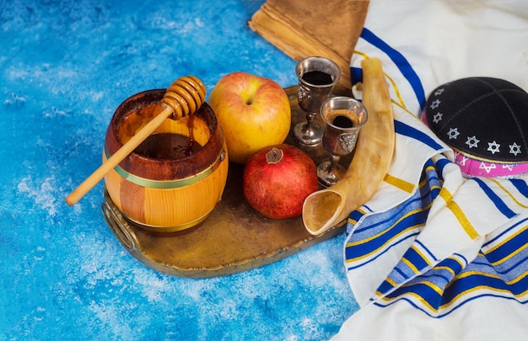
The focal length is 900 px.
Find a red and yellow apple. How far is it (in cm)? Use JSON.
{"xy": [250, 113], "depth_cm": 86.2}
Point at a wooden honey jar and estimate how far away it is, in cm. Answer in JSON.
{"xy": [165, 165], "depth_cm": 76.5}
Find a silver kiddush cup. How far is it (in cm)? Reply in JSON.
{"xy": [314, 95], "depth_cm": 88.1}
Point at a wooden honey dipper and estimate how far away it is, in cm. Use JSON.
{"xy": [172, 109], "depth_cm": 77.9}
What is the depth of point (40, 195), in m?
0.893
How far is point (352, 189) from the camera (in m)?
0.859
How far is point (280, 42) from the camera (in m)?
1.090
